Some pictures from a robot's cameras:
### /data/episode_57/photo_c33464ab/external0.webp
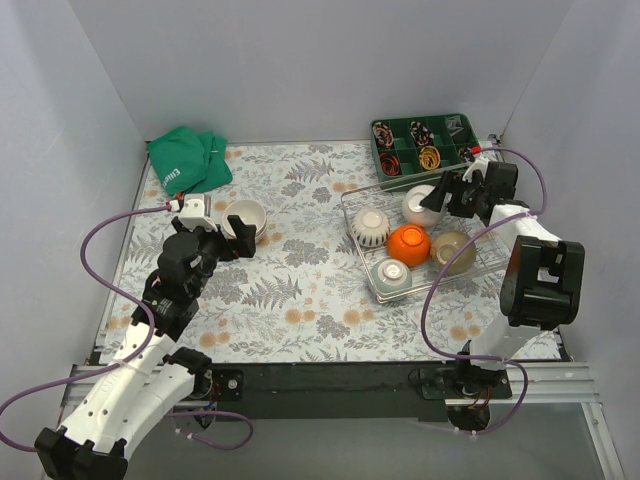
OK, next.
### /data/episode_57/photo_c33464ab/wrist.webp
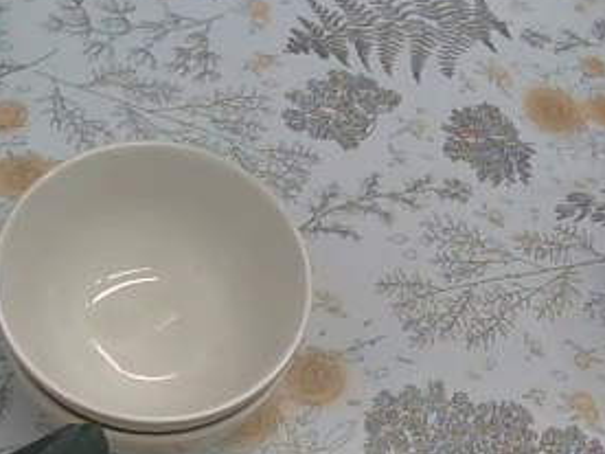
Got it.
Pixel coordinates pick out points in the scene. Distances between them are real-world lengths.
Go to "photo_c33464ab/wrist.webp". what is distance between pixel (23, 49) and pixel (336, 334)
23.0 cm.
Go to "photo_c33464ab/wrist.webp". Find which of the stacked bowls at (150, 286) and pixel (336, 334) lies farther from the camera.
Pixel (336, 334).
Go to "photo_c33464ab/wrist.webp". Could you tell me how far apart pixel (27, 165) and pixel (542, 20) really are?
34.9 cm.
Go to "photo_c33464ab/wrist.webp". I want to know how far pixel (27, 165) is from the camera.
44.5 cm.
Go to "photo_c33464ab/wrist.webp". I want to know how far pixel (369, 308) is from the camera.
43.5 cm.
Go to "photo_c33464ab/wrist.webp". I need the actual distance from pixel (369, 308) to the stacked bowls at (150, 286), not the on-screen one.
12.1 cm.
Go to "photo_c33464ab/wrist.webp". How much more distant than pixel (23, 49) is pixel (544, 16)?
10.6 cm.
